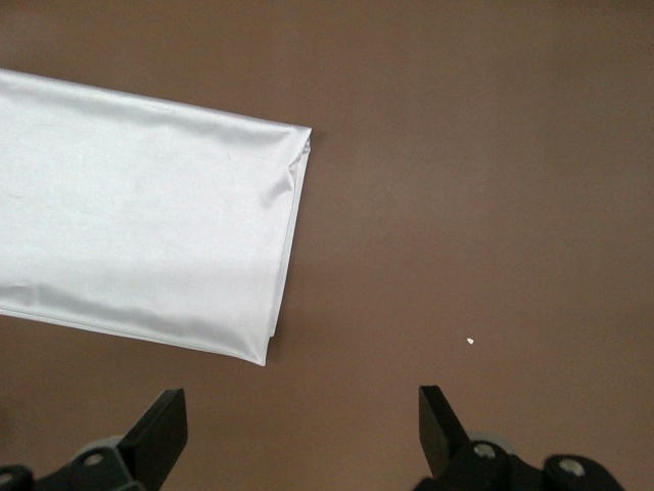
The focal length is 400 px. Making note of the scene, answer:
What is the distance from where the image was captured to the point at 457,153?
22.60 inches

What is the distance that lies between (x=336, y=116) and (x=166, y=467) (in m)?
0.518

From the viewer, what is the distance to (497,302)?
1.919 ft

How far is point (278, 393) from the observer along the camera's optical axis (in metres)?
0.590

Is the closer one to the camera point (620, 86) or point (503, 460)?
point (503, 460)

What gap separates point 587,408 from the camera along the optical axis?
592 mm

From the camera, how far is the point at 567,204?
0.578 metres

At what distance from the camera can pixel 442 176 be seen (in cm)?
57.6

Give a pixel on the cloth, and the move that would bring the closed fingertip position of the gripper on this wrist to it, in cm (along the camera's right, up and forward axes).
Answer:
(133, 215), offset (-27.4, 10.6, 40.7)

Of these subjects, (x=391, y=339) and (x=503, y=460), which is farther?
(x=391, y=339)

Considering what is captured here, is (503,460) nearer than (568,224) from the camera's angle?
Yes

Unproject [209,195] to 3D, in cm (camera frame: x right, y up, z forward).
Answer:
(-17.2, 7.4, 57.0)

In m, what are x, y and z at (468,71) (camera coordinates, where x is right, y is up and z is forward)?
(0.201, 0.254, 0.568)

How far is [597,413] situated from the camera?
0.593 metres

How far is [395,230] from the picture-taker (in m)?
0.579

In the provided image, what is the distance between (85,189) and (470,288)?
1.908ft

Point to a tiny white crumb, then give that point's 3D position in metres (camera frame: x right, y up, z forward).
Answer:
[469, 340], at (0.209, -0.138, 0.587)

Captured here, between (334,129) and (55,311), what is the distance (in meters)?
0.484

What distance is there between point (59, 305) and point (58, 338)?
0.054m
